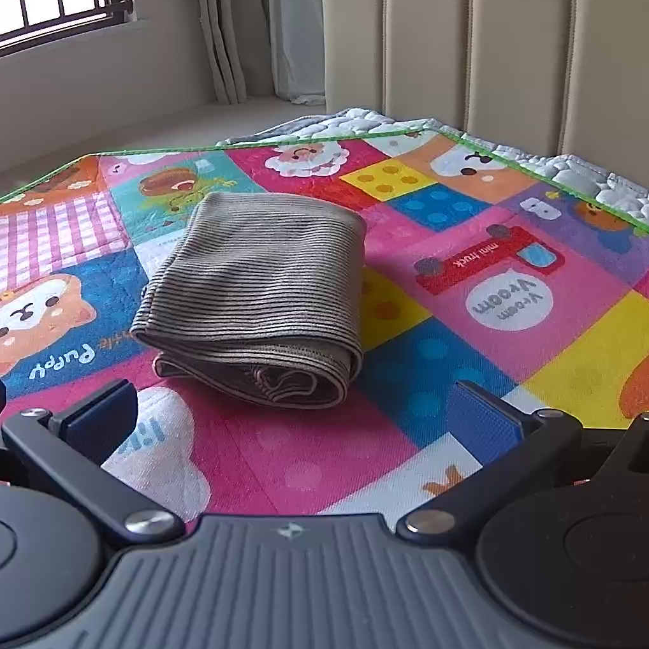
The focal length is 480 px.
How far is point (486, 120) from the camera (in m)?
0.76
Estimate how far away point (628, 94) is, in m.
0.55
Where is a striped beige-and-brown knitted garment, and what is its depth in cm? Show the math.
Location: (251, 309)
Edges: (161, 266), (358, 320)
Size in pixels = sqrt((358 - 161)^2 + (320 - 266)^2) = 204 px
Real size ≈ 15.5 cm
Depth = focal length * real size / size in pixels = 480 * 15.5 / 204 = 36.5 cm
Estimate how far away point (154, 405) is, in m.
0.33
